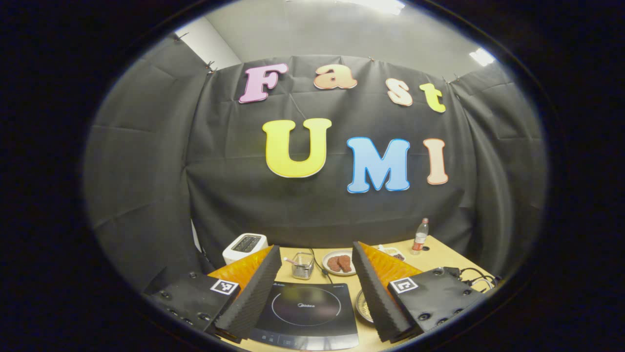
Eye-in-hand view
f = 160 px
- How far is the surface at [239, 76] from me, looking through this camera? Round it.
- 76cm
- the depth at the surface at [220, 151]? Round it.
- 78cm
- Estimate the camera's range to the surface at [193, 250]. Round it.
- 65cm
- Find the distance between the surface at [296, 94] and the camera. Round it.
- 79cm
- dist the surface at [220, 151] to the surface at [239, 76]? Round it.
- 63cm
